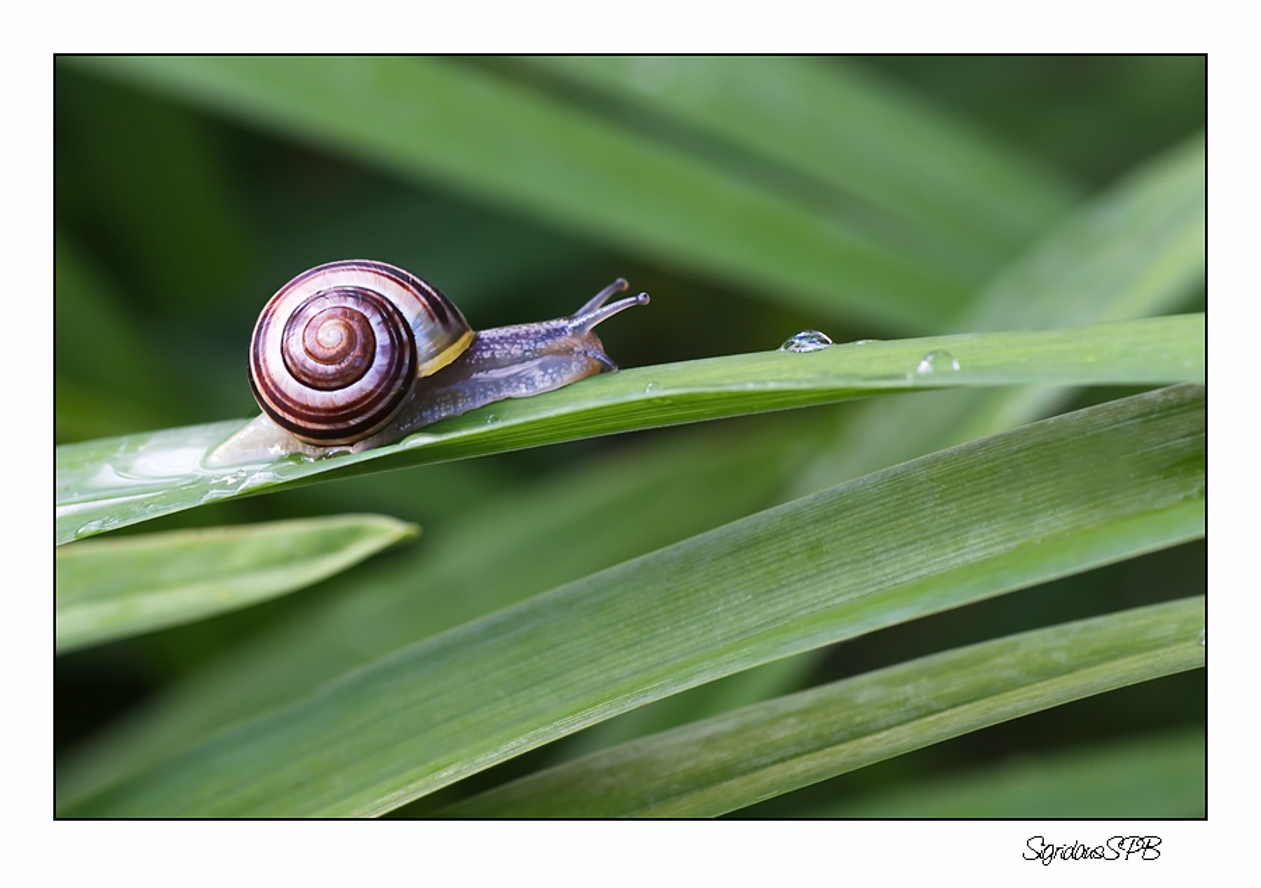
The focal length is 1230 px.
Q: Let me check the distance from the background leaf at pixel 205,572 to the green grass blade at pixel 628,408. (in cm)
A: ~5.7 cm
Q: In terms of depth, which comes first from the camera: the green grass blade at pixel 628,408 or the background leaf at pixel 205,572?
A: The green grass blade
